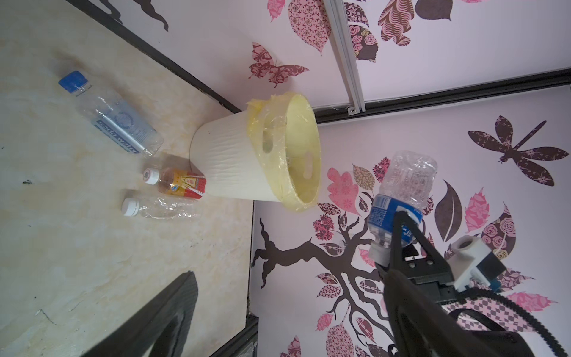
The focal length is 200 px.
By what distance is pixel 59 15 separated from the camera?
331 millimetres

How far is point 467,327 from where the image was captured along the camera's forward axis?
0.510 meters

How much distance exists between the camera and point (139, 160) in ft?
1.405

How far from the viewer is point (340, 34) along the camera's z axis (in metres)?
0.408

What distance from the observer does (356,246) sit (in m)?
0.671

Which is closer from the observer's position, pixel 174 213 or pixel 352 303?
pixel 174 213

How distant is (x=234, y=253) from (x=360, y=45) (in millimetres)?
686

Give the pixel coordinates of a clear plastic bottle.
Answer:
(408, 182)

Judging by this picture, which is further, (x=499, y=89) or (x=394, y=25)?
(x=499, y=89)

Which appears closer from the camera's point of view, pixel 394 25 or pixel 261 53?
pixel 394 25

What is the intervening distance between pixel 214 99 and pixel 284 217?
0.479 meters

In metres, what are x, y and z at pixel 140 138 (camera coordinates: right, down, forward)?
(-0.284, -0.057, 0.381)

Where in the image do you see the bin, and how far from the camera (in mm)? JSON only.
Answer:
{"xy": [225, 154], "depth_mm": 474}

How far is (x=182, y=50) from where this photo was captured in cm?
51.1

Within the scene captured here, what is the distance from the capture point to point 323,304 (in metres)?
0.682

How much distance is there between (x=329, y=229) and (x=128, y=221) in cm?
57.7

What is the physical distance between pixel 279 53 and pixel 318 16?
0.462 feet

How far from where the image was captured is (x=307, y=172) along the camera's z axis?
2.061ft

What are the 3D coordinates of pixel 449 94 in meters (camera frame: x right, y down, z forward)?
(0.502, -0.220, 0.621)
